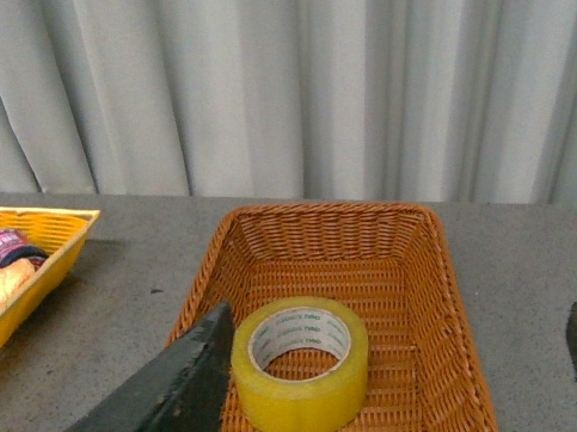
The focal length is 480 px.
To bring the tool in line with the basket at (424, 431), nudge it right.
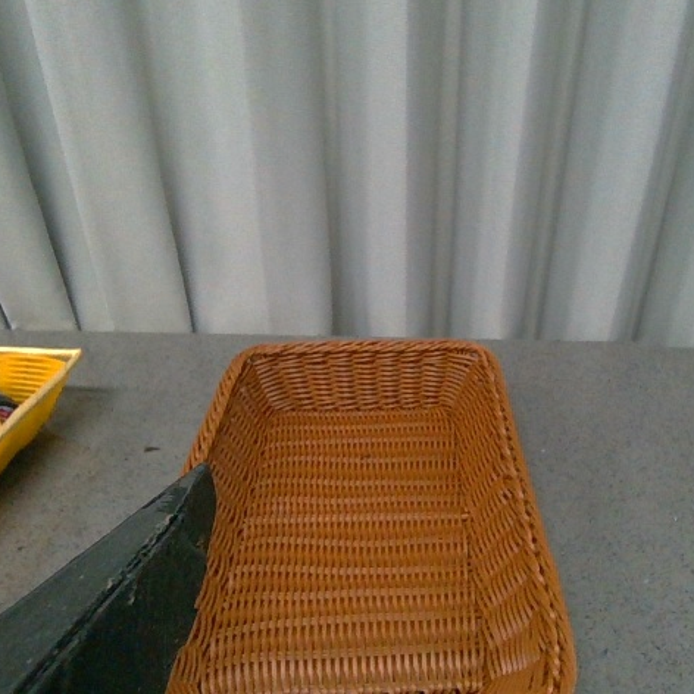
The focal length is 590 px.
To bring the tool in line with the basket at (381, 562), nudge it left.
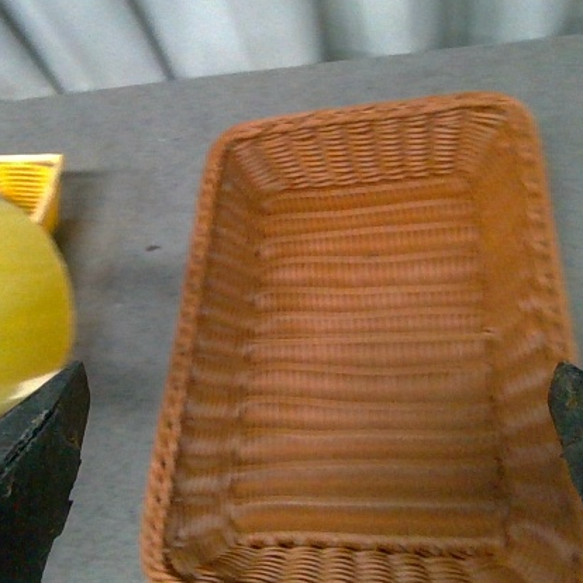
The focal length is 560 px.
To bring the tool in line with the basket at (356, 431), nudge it right.
